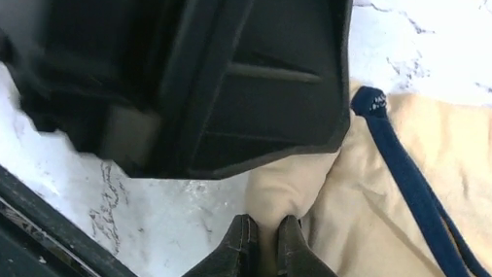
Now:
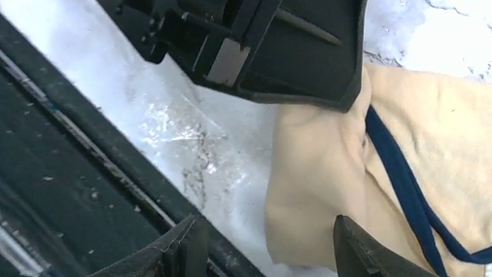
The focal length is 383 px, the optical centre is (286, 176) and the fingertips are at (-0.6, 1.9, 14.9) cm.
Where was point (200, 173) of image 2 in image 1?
[110, 212]
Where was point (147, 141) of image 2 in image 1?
[43, 182]
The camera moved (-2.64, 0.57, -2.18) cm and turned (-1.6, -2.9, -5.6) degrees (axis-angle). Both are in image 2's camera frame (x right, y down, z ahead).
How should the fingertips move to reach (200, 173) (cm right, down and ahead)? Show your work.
Same point in image 1: (110, 212)
Lens distortion: small
With the camera's turn undone = (110, 212) rotated by (1.6, 2.9, 5.6) degrees = (131, 185)
Shift in x = 131 - 200 = -69 px
Pixels from centre = 131 - 286 = -155 px
Depth = (focal length * move right - pixels from centre * move ahead) / shift = (383 * (-2.64) - (-155) * (-2.18)) / (-69) = (-1011.12 - 337.9) / (-69) = -1349.02 / (-69) = 19.6 cm
Right of the camera = (x - centre x) * depth / focal length = (200 - 286) * 19.6 / 383 = -4.4 cm
Down from the camera = (y - centre y) * depth / focal length = (173 - 176) * 19.6 / 383 = -0.2 cm
Offset = (right, down, depth) - fingertips = (-4.4, -0.2, 19.6) - (-0.6, 1.9, 14.9) = (-3.8, -2.1, 4.7) cm
Would closing now pinch that exact spot? no
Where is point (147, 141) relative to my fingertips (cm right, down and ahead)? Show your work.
Same point in image 1: (43, 182)
Lens distortion: small
With the camera's turn undone = (43, 182) rotated by (1.6, 2.9, 5.6) degrees = (70, 149)
Shift in x = 70 - 147 = -77 px
Pixels from centre = 70 - 286 = -216 px
Depth = (focal length * move right - pixels from centre * move ahead) / shift = (383 * (-2.64) - (-216) * (-2.18)) / (-77) = (-1011.12 - 470.88) / (-77) = -1482 / (-77) = 19.2 cm
Right of the camera = (x - centre x) * depth / focal length = (147 - 286) * 19.2 / 383 = -7.0 cm
Down from the camera = (y - centre y) * depth / focal length = (141 - 176) * 19.2 / 383 = -1.8 cm
Offset = (right, down, depth) - fingertips = (-7.0, -1.8, 19.2) - (-0.6, 1.9, 14.9) = (-6.4, -3.7, 4.3) cm
Would closing now pinch that exact spot? no
